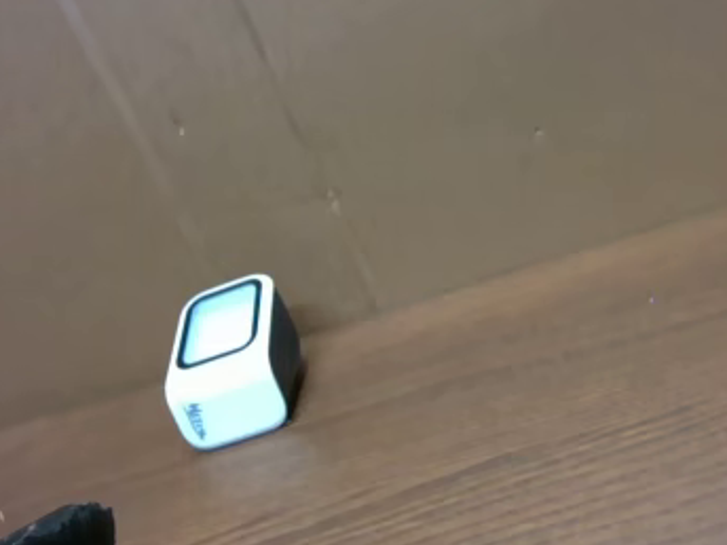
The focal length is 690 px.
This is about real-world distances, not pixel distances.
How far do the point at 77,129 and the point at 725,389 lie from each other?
1.899 feet

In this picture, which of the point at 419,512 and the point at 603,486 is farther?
the point at 419,512

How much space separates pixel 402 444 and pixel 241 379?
142 mm

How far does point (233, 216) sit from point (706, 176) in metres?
0.431

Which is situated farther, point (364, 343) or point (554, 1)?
point (364, 343)

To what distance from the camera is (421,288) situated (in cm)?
66.2

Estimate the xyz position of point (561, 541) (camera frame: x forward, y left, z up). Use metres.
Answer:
(0.327, -0.098, -0.134)

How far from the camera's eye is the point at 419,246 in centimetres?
64.5

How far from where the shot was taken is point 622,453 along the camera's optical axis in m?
0.363

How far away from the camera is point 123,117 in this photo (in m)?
0.642

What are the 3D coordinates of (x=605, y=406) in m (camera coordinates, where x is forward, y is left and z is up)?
(0.405, -0.148, -0.082)

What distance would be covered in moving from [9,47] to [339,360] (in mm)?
394

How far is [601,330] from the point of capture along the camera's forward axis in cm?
48.3

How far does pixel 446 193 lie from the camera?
2.033ft

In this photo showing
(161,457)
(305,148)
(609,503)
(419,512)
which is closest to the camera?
(609,503)

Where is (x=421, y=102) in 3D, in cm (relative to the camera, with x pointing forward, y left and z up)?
(59.1, -5.1, 14.6)

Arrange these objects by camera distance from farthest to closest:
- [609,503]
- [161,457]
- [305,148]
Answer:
[305,148] > [161,457] > [609,503]

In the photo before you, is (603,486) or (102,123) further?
(102,123)

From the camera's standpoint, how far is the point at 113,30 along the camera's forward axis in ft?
2.003

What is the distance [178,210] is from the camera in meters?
0.672

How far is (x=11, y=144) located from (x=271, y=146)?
0.806ft

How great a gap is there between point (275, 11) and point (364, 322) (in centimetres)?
28.8

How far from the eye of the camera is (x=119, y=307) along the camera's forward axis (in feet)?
2.389
